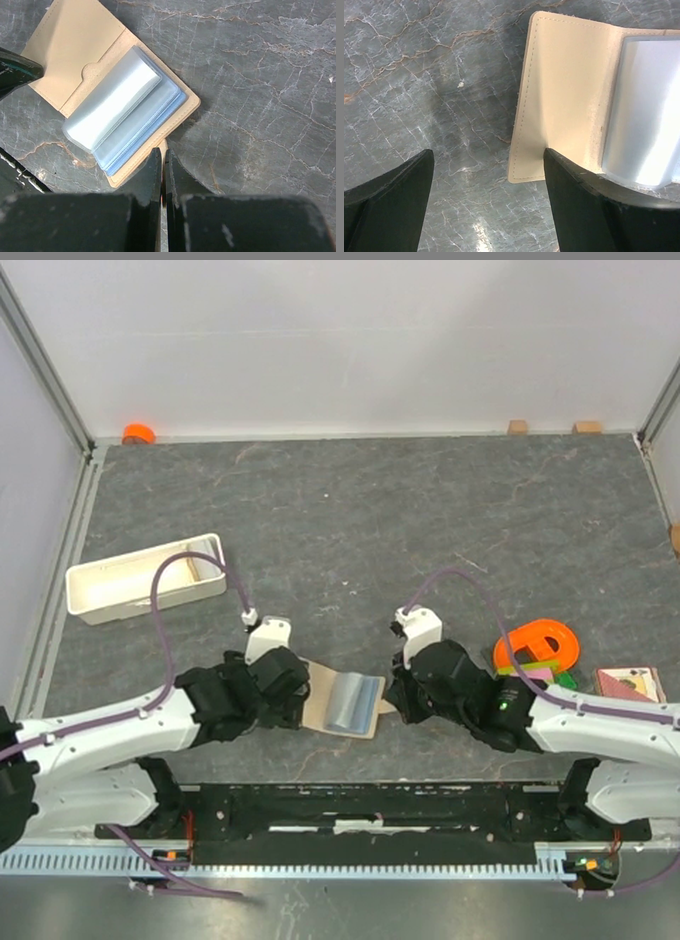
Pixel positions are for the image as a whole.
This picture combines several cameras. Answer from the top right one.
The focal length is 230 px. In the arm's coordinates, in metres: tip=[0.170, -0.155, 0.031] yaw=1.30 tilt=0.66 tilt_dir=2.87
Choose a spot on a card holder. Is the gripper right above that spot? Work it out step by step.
Card holder: pixel (559, 94)
Spot straight below the gripper: (488, 145)
Offset right in the picture ≈ 0.045 m
Offset up in the picture ≈ 0.039 m
Picture right, in the arm's axes = (cos(yaw), sin(yaw)) = (cos(1.30), sin(1.30)) = (0.267, 0.964)
Picture up, in the arm's axes = (-sin(yaw), cos(yaw)) = (-0.964, 0.267)
Move = offset right × picture right + offset up × picture up = 0.045 × (0.267, 0.964) + 0.039 × (-0.964, 0.267) = (-0.026, 0.054) m
New position = tip + move = (0.170, -0.155) + (-0.026, 0.054) = (0.144, -0.101) m
Length of the move = √((-0.026)² + 0.054²) = 0.060 m
Lined up (within 0.02 m)? 0.060 ≥ 0.02, so no
